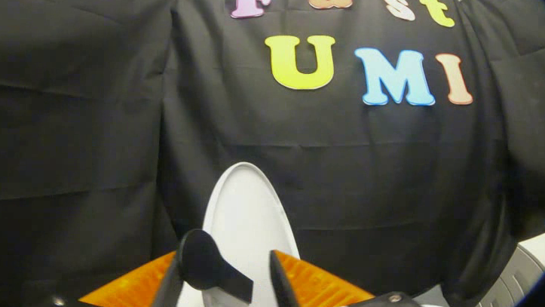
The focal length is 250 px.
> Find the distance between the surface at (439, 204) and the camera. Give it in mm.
899 mm.
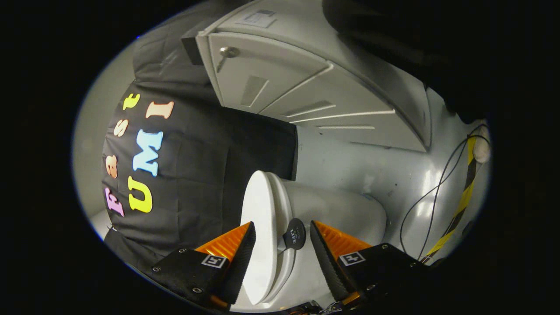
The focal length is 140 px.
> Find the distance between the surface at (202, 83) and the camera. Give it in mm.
735 mm.
